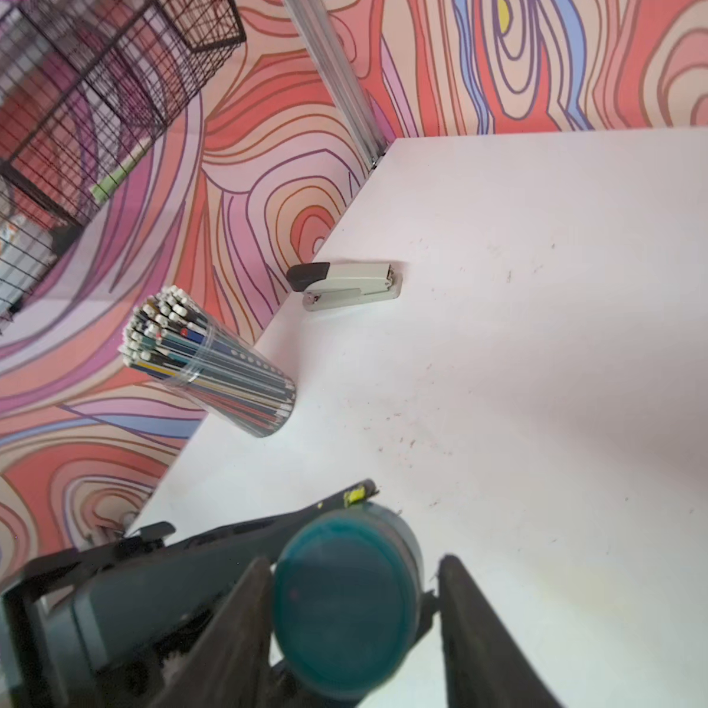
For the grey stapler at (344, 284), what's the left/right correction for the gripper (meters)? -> left 0.023 metres
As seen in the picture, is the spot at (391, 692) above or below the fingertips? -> below
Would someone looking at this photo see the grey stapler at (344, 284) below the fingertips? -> no
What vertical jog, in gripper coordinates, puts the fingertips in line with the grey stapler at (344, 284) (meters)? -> down 0.063 metres
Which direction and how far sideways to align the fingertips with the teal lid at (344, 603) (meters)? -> left 0.004 metres
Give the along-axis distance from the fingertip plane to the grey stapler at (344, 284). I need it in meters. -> 0.422 metres
